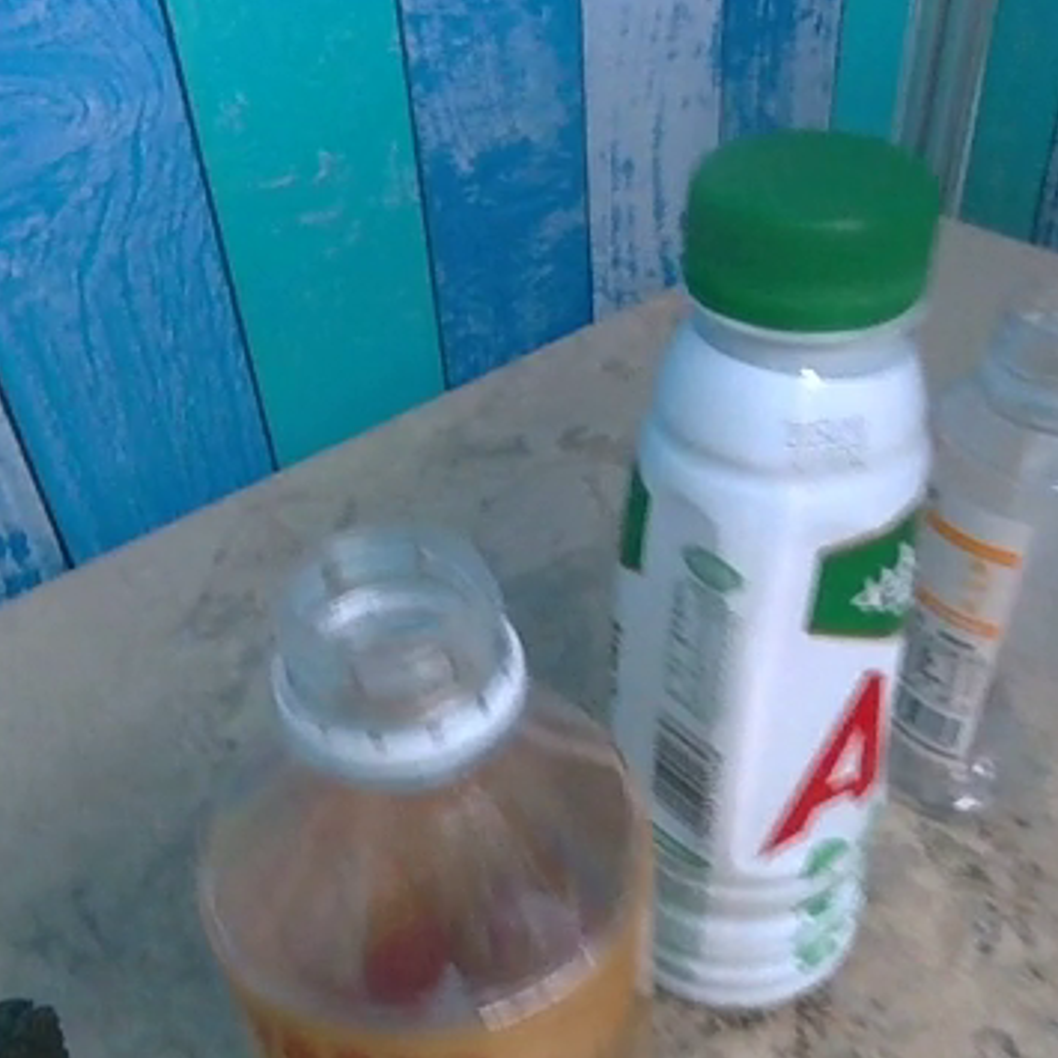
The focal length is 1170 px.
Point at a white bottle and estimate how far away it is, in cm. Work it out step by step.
Location: (776, 683)
Opposite edges: (621, 548), (910, 589)
Size in the image = √((910 − 621)² + (589 − 548)²) = 292 px
Real size ≈ 5.4 cm
Depth = focal length × real size / size in the image = 1170 × 5.4 / 292 = 21.6 cm
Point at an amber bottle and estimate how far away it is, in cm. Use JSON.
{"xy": [433, 952], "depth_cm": 14.5}
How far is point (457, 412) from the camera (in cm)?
51.5
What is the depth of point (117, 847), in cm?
33.8
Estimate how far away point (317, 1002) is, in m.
0.145
